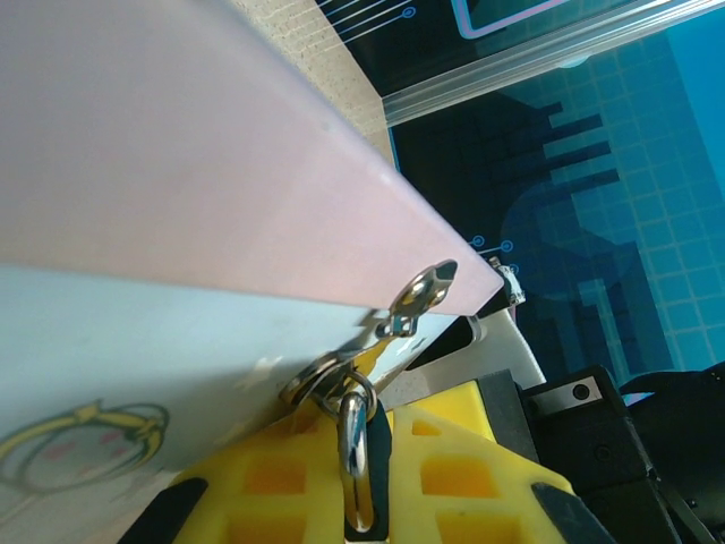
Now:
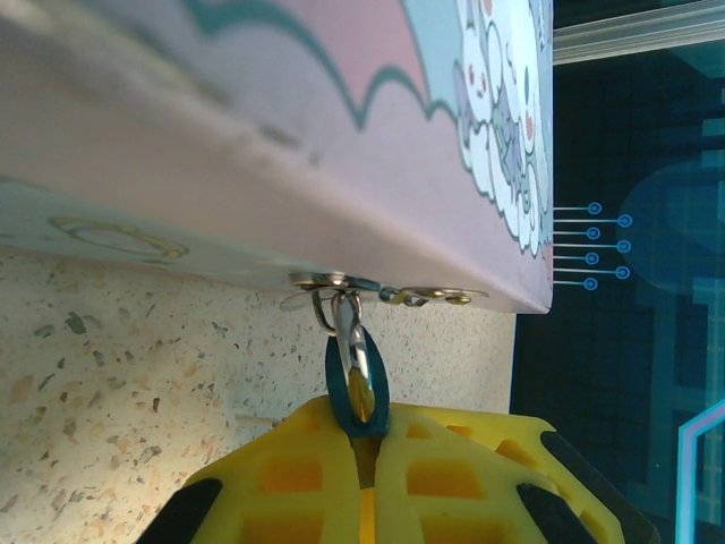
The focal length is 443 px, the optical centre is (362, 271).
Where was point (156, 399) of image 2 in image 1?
out of view
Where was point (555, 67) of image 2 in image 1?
[410, 122]
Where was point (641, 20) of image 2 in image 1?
[467, 72]
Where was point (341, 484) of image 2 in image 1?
on the gripper
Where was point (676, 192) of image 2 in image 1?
[541, 210]
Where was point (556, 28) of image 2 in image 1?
[400, 90]
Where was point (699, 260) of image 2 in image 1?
[577, 266]
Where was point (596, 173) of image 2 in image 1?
[471, 209]
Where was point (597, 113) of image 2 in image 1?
[456, 156]
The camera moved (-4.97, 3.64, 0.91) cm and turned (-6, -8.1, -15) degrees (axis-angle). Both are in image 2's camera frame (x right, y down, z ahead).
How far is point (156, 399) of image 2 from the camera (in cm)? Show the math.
Same point in image 1: out of view, so can't triangulate
Estimated depth: about 10.8 cm
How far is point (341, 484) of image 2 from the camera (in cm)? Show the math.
Same point in image 1: it moves with the camera, so can't triangulate
Estimated depth: about 6.2 cm
